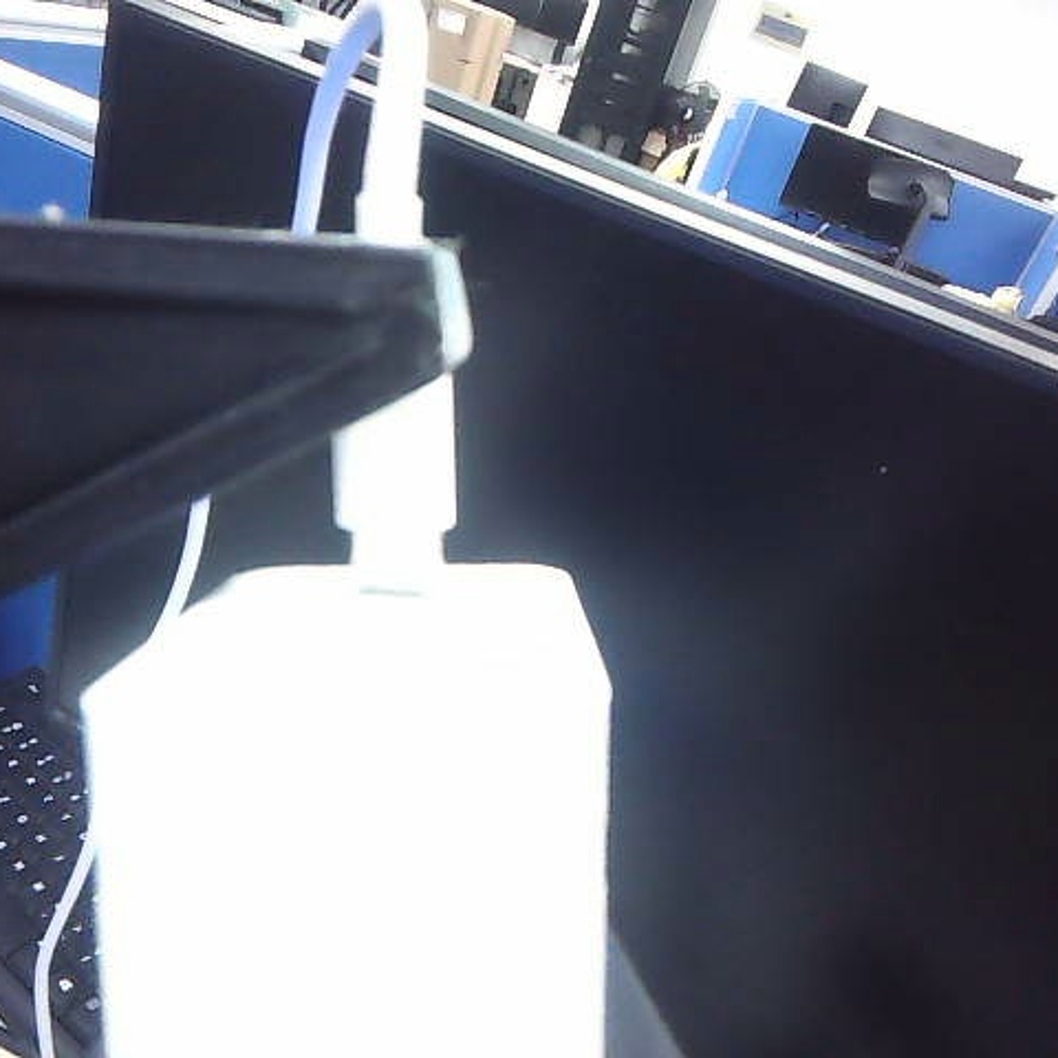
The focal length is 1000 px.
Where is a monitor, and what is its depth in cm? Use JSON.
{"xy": [823, 93], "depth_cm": 358.5}
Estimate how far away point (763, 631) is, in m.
0.367
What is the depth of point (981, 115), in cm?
363.5
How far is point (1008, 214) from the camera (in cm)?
311.4
